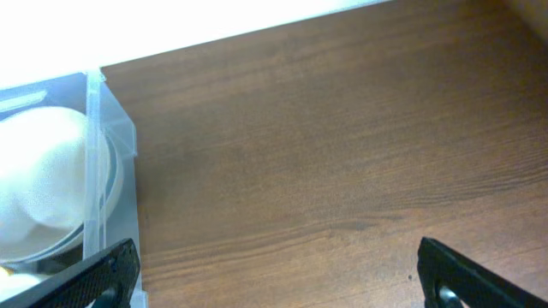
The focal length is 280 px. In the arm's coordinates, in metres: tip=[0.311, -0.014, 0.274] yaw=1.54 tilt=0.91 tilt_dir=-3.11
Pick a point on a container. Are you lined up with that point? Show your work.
Container: pixel (77, 91)
Where the gripper would land if it went straight down: (288, 285)
Offset right in the picture ≈ -0.299 m
Offset up in the picture ≈ 0.249 m
Picture right, in the arm's axes = (cos(yaw), sin(yaw)) = (cos(1.54), sin(1.54)) = (0.031, 1.000)
Picture up, in the arm's axes = (-sin(yaw), cos(yaw)) = (-1.000, 0.031)
Move = offset right × picture right + offset up × picture up = -0.299 × (0.031, 1.000) + 0.249 × (-1.000, 0.031) = (-0.258, -0.291) m
Goal = tip + move = (0.311, -0.014) + (-0.258, -0.291) = (0.053, -0.305) m
Length of the move = √((-0.258)² + (-0.291)²) = 0.389 m
Lined up (within 0.02 m)? 0.389 ≥ 0.02, so no
